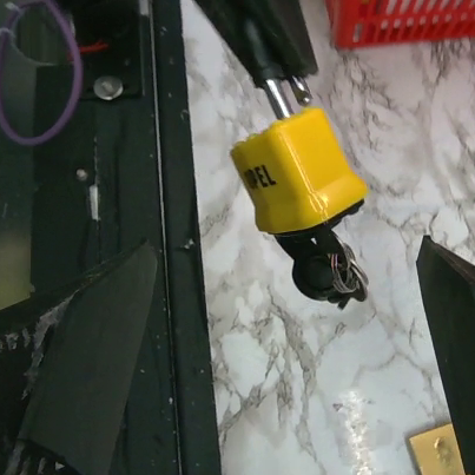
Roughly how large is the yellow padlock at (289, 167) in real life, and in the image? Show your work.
Actual span ≈ 3.4 cm
Edge pixels: (268, 128), (321, 223)
Span in pixels = √((321 − 268)² + (223 − 128)²) = 109 px
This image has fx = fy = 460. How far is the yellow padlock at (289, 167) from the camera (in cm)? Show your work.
Depth = focal length × actual span / span in pixels = 460 × 3.4 / 109 = 14.3 cm
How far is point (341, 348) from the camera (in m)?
0.436
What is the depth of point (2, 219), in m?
0.449
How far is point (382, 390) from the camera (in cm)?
42.7
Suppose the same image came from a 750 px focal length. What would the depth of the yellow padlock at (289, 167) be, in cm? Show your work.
Depth = focal length × actual span / span in pixels = 750 × 3.4 / 109 = 23.4 cm
